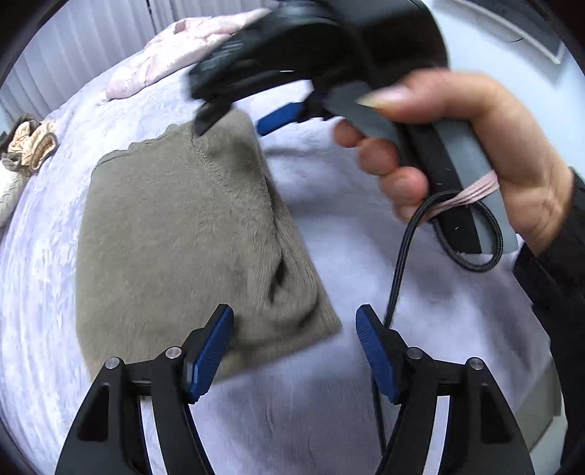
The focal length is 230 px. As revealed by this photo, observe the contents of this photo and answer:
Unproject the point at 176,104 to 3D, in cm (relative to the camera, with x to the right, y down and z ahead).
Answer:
(-20.7, -25.4, 29.4)

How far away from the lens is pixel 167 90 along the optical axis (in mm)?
327

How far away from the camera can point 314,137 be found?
0.209m

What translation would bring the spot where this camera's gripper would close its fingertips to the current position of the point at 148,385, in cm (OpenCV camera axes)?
(-5.2, 1.4, -7.3)

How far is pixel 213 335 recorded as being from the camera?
3.53 inches

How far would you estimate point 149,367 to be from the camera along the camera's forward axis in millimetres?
61

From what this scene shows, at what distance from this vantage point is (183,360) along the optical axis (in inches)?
2.77

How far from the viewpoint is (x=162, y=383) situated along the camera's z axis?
0.055 metres

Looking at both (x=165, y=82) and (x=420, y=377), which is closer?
(x=420, y=377)

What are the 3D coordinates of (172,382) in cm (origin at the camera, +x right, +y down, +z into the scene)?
(-4.0, 4.4, 5.6)

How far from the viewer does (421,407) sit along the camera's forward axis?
46mm

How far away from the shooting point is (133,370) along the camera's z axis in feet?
0.204

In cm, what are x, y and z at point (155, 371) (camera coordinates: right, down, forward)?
(-4.9, 4.3, 6.0)

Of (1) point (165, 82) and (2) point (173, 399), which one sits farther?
(1) point (165, 82)

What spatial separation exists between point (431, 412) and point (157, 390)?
0.084 metres

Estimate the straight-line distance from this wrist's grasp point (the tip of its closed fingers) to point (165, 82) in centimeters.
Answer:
58.8

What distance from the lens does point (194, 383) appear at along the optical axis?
0.062 m

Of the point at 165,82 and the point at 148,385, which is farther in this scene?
the point at 165,82

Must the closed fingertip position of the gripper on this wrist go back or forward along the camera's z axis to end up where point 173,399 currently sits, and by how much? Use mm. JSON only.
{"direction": "back", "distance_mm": 81}

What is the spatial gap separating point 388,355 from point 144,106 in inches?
21.23

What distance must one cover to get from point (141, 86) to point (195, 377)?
2.115 feet

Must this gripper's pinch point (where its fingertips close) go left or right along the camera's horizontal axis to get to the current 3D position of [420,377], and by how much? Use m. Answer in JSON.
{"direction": "right", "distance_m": 0.043}

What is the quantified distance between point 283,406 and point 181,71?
2.161 feet
